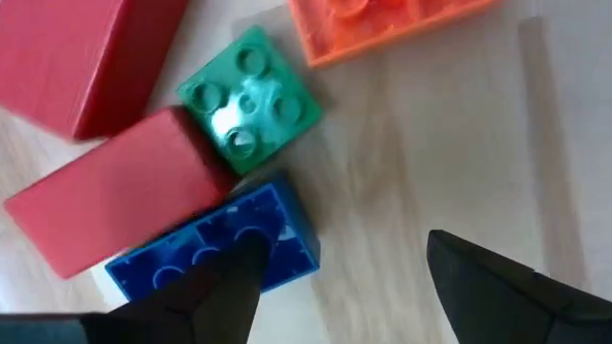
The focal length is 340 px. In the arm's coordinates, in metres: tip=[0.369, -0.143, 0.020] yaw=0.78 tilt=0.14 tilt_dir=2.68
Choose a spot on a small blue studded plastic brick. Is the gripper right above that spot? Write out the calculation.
Small blue studded plastic brick: pixel (274, 216)
Spot straight below the gripper: (343, 230)
Error right in the picture: about -0.022 m
Error up in the picture: about 0.012 m
Picture right, in the arm's axes = (cos(yaw), sin(yaw)) = (cos(0.78), sin(0.78)) = (0.711, 0.703)
Picture up, in the arm's axes = (-sin(yaw), cos(yaw)) = (-0.703, 0.711)
Move = error right * picture right + error up * picture up = -0.022 * (0.711, 0.703) + 0.012 * (-0.703, 0.711) = (-0.024, -0.007) m
Goal = tip + move = (0.369, -0.143) + (-0.024, -0.007) = (0.345, -0.150) m
Length of the move = sqrt((-0.024)^2 + (-0.007)^2) = 0.025 m
Lined up (within 0.02 m)? 0.025 >= 0.02, so no
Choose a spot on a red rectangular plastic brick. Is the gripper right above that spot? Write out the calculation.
Red rectangular plastic brick: pixel (109, 206)
Spot straight below the gripper: (343, 230)
Error right in the picture: about -0.067 m
Error up in the picture: about 0.017 m
Picture right, in the arm's axes = (cos(yaw), sin(yaw)) = (cos(0.78), sin(0.78)) = (0.711, 0.703)
Picture up, in the arm's axes = (-sin(yaw), cos(yaw)) = (-0.703, 0.711)
Move = error right * picture right + error up * picture up = -0.067 * (0.711, 0.703) + 0.017 * (-0.703, 0.711) = (-0.060, -0.035) m
Goal = tip + move = (0.369, -0.143) + (-0.060, -0.035) = (0.309, -0.178) m
Length of the move = sqrt((-0.060)^2 + (-0.035)^2) = 0.069 m
Lined up (within 0.02 m)? 0.069 >= 0.02, so no
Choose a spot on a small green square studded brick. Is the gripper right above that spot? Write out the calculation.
Small green square studded brick: pixel (251, 98)
Spot straight below the gripper: (343, 230)
Error right in the picture: about -0.027 m
Error up in the picture: about 0.047 m
Picture right, in the arm's axes = (cos(yaw), sin(yaw)) = (cos(0.78), sin(0.78)) = (0.711, 0.703)
Picture up, in the arm's axes = (-sin(yaw), cos(yaw)) = (-0.703, 0.711)
Move = error right * picture right + error up * picture up = -0.027 * (0.711, 0.703) + 0.047 * (-0.703, 0.711) = (-0.052, 0.014) m
Goal = tip + move = (0.369, -0.143) + (-0.052, 0.014) = (0.317, -0.129) m
Length of the move = sqrt((-0.052)^2 + 0.014^2) = 0.054 m
Lined up (within 0.02 m)? 0.054 >= 0.02, so no
